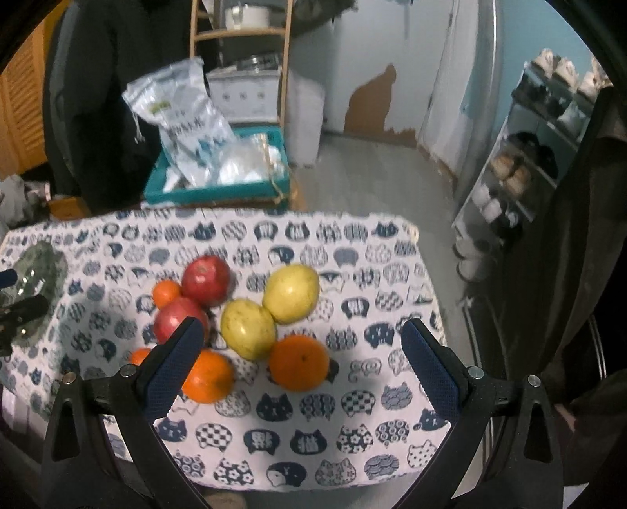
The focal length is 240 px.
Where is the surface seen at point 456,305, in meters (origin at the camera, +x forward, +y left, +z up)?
(0.759, -0.572, -0.195)

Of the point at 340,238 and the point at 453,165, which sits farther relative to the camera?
the point at 453,165

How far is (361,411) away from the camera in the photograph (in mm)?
236

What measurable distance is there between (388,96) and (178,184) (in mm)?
1432

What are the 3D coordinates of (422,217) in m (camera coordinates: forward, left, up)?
(1.051, -0.572, 0.172)

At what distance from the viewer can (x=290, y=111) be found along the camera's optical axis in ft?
3.140

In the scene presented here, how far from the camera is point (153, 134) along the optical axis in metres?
0.512

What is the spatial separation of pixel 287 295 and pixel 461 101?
1.629 m

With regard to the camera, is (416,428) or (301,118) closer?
(416,428)

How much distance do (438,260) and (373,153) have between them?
2.789ft

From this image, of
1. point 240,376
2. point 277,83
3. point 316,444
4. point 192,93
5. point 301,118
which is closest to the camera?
point 316,444

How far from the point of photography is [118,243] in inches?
13.66

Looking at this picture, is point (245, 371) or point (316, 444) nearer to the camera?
point (316, 444)

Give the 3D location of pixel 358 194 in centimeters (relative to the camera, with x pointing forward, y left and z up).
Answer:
(110.4, -26.3, 28.0)

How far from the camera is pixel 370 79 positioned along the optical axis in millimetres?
1194

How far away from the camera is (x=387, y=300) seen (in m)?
0.322

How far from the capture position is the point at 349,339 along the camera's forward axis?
29.9 centimetres

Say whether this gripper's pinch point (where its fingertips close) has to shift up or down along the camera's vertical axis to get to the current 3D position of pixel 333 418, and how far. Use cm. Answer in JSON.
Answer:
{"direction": "down", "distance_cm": 15.4}

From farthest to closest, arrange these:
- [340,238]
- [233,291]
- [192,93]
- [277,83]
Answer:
1. [277,83]
2. [192,93]
3. [340,238]
4. [233,291]

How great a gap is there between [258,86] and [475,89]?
132.4 cm

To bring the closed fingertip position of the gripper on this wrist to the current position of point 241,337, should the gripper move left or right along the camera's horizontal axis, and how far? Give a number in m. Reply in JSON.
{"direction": "left", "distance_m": 0.066}

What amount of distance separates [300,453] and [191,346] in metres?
0.208

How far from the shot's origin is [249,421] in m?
0.219

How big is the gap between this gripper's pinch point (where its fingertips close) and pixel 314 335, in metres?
0.191

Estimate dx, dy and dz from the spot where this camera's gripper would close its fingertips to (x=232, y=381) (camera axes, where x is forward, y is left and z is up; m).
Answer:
(0.107, 0.080, -0.107)

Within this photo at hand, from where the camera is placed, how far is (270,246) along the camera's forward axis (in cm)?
38.1

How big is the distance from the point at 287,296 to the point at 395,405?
0.628ft
